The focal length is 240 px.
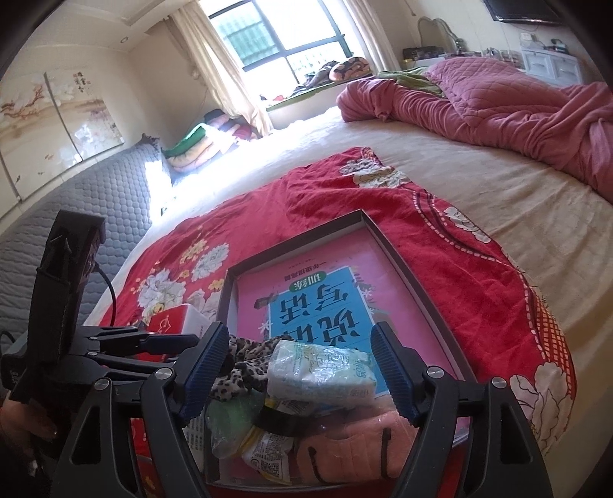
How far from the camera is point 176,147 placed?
1.638m

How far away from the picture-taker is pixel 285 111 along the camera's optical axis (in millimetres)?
2432

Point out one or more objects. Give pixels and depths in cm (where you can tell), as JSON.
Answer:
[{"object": "red tissue box", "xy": [168, 320], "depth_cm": 23.0}, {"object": "leopard-print cloth", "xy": [245, 371], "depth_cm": 16.8}, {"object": "white tissue pack", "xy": [322, 371], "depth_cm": 15.4}, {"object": "crumpled pink quilt", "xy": [517, 111]}, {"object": "grey padded mat", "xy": [95, 199]}, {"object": "shallow grey box", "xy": [306, 241], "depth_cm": 34.6}]

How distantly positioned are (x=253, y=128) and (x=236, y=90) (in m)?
0.525

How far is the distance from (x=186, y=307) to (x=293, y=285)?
13.9cm

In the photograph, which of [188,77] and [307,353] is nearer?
[307,353]

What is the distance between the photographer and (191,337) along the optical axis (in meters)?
0.202

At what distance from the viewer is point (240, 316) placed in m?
0.310

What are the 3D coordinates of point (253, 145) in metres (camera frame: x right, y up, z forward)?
(-0.343, 0.824, 1.504)

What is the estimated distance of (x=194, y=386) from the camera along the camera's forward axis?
72 mm

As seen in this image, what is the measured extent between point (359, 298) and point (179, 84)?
314.9 centimetres

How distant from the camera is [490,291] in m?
0.174

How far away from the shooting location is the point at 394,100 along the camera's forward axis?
0.660m

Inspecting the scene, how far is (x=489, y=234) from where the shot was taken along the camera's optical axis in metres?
0.223

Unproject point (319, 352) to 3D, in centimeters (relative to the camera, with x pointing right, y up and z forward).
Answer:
(1.3, -6.8, 17.1)

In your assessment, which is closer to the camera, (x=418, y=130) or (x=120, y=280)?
(x=418, y=130)

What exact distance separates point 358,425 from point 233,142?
216.6 cm

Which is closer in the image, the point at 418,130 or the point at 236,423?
the point at 236,423
